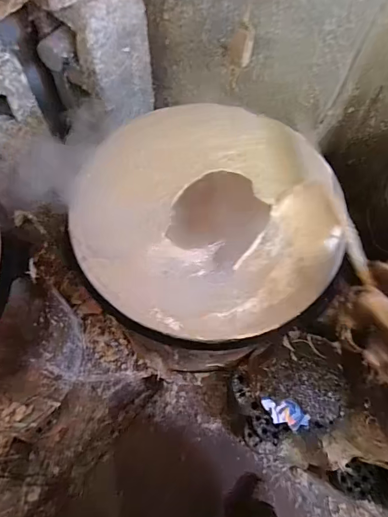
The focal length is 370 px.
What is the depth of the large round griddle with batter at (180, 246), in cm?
51.0
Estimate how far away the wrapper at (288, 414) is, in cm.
61.2
